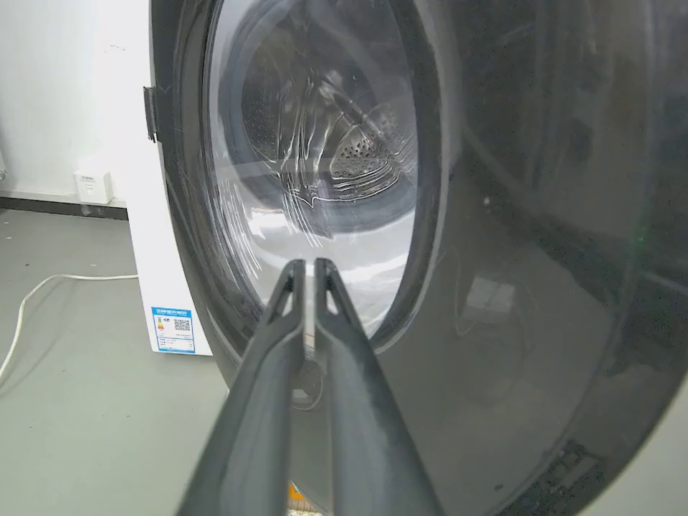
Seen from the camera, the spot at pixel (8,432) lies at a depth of 0.497 meters.
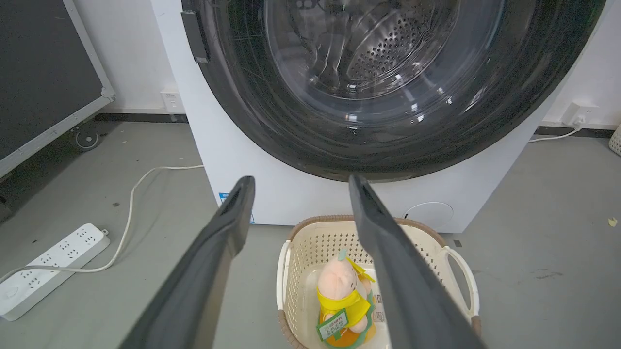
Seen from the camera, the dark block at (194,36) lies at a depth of 0.290 meters.
